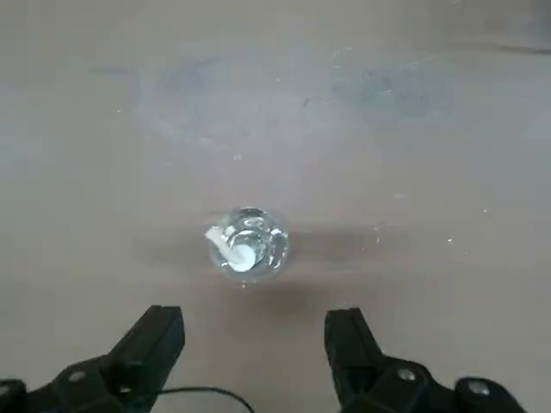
pixel [520, 359] z distance from camera = 38.4 cm.
distance pixel [188, 120] to pixel [480, 250] = 35.4 cm.
depth reading for pixel [480, 250] = 37.2 cm.
3D dist pixel [330, 282] to pixel [488, 138] = 23.4 cm.
distance from camera to pixel [277, 400] = 39.0 cm.
depth reading for pixel [488, 138] = 36.0 cm.
pixel [277, 400] / pixel [146, 73] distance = 39.8 cm.
